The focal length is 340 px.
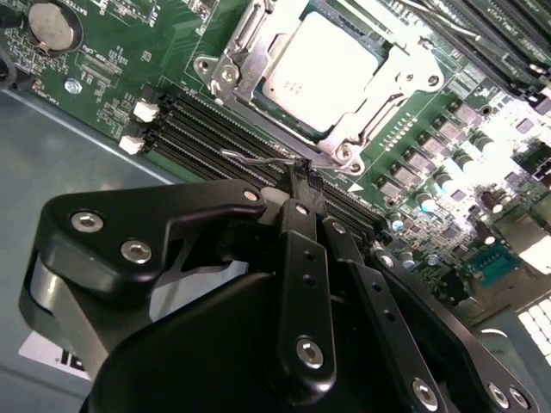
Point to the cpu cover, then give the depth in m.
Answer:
(236, 65), 0.158 m

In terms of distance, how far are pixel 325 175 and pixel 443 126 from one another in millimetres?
64

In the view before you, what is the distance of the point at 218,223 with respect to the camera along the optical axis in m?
0.10

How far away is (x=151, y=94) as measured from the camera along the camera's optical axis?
0.16 meters

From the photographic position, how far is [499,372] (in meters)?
0.09

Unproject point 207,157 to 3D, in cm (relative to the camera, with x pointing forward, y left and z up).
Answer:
(18.8, 3.7, 2.6)

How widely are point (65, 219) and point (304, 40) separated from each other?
0.12 m

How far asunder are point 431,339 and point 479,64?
0.13 meters

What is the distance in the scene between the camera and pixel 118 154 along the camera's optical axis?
0.608ft

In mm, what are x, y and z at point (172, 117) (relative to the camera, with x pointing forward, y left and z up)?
(174, 52, 45)

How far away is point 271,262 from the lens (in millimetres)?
96

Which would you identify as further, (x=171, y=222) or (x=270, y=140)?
(x=270, y=140)

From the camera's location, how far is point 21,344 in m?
0.10

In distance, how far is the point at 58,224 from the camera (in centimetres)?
6.8

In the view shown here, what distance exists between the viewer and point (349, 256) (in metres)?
0.11

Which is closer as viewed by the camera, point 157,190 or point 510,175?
point 157,190

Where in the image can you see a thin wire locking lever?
[259,161]

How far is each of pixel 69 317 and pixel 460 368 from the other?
3.61 inches

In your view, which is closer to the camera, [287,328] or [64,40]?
[287,328]
